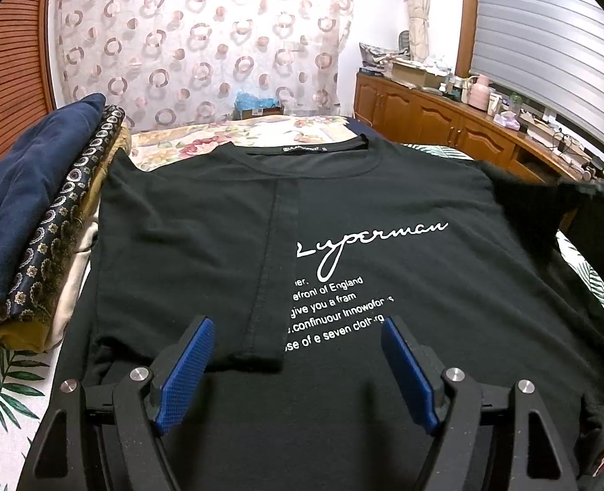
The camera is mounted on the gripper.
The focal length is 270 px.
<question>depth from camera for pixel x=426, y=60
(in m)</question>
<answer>1.548 m</answer>
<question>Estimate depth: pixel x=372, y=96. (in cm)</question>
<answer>183.2 cm</answer>
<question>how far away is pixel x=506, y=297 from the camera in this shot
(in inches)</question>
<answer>6.7 in</answer>
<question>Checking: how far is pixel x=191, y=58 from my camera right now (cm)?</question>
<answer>142.9 cm</answer>
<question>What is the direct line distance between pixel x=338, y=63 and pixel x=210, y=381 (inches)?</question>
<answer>88.6 in</answer>
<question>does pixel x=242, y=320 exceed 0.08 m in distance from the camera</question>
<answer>yes</answer>
